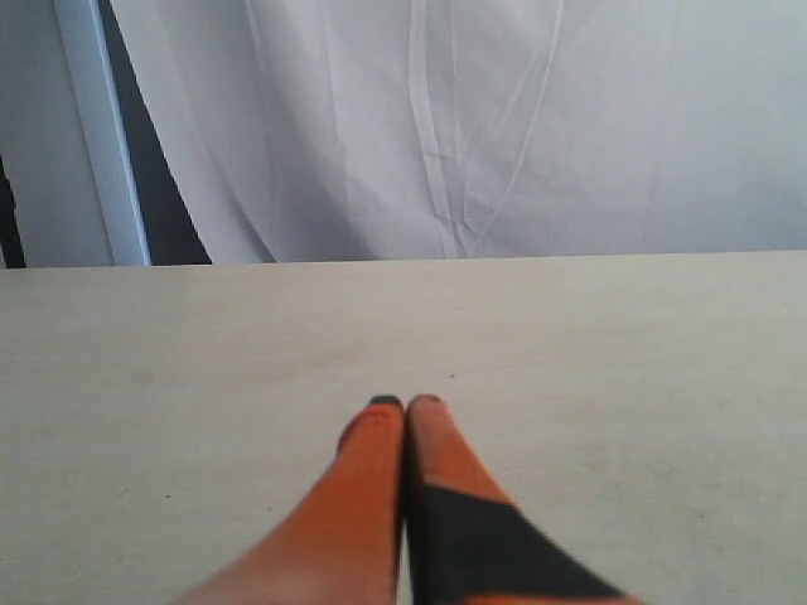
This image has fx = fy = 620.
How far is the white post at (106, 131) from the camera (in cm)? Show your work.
True size: about 6.3 cm
Endpoints: (83, 136), (123, 128)
Size in pixels = sqrt((123 - 83)^2 + (136 - 128)^2) = 41 px
Depth = focal length * true size / size in pixels = 620 * 6.3 / 41 = 95.3 cm
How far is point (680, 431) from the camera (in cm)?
42.9
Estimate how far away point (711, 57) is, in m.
0.732
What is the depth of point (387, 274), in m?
0.690
